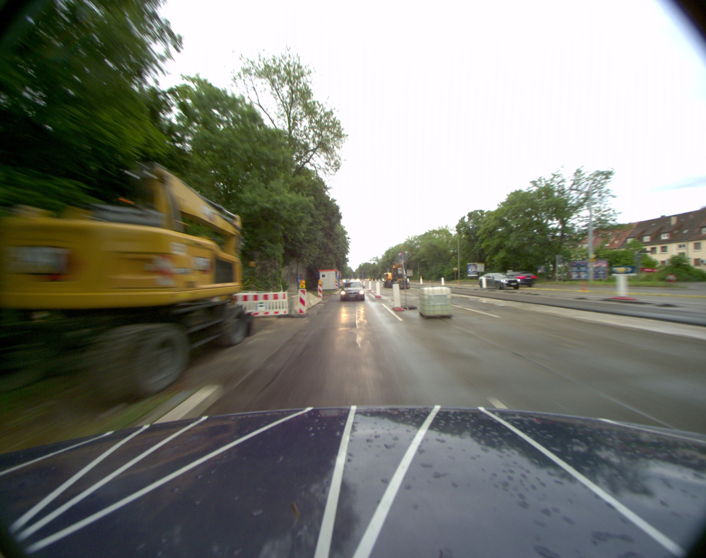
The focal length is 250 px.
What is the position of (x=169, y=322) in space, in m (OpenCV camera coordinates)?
(-2.90, 0.63, 3.87)

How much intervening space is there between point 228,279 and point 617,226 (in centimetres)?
4545

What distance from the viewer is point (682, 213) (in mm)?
49090

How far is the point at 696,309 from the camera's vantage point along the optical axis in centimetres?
969

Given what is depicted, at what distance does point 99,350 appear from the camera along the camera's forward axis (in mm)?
3501

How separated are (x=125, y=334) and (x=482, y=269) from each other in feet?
170

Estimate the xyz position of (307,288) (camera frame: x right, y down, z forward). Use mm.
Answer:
(-6828, 956, 35940)

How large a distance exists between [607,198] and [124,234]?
4990cm

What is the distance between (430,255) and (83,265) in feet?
241

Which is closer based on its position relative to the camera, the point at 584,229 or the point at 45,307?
the point at 45,307

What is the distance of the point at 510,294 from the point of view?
1976 cm

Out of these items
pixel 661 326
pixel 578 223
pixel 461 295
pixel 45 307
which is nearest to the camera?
pixel 45 307

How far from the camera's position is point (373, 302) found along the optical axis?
17.9m

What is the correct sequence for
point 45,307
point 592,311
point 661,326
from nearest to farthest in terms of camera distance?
point 45,307, point 661,326, point 592,311

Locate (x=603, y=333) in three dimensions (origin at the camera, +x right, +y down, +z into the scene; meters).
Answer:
(6.85, 1.41, 6.82)

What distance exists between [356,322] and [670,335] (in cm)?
890

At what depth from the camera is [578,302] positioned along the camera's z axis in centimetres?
1319

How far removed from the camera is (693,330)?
668 centimetres

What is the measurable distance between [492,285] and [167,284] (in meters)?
27.2

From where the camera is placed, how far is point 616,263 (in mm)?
39284

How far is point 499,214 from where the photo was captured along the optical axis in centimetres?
4047

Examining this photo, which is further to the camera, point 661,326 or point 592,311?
point 592,311

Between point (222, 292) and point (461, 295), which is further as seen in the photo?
point (461, 295)
